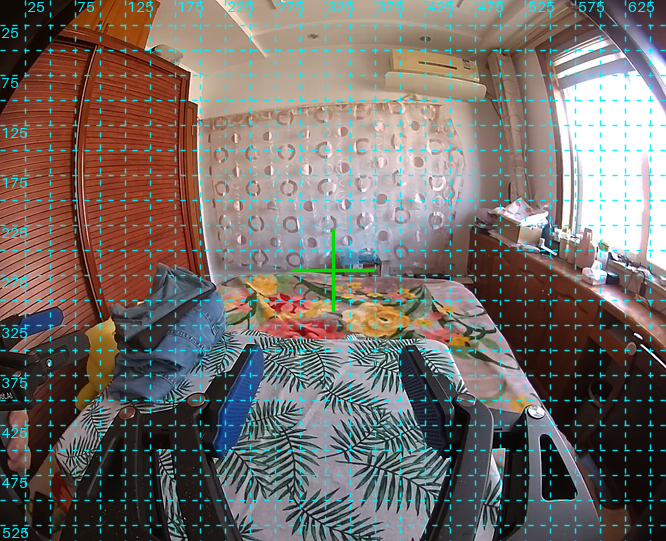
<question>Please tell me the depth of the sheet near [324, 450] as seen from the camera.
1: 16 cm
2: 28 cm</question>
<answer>2</answer>
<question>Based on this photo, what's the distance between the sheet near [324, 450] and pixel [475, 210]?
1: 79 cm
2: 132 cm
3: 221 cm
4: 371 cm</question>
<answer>3</answer>
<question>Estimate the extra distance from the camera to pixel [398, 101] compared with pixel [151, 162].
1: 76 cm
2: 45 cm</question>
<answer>1</answer>
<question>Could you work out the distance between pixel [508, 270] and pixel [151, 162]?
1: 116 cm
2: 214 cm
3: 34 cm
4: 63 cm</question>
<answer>2</answer>
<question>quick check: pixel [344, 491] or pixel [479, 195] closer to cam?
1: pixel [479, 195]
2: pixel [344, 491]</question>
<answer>2</answer>
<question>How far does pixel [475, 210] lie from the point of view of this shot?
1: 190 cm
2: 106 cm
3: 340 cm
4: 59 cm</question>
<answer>1</answer>
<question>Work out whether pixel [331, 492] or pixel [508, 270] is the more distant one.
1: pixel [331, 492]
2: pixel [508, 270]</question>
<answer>2</answer>
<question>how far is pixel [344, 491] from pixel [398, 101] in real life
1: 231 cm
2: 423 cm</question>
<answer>1</answer>
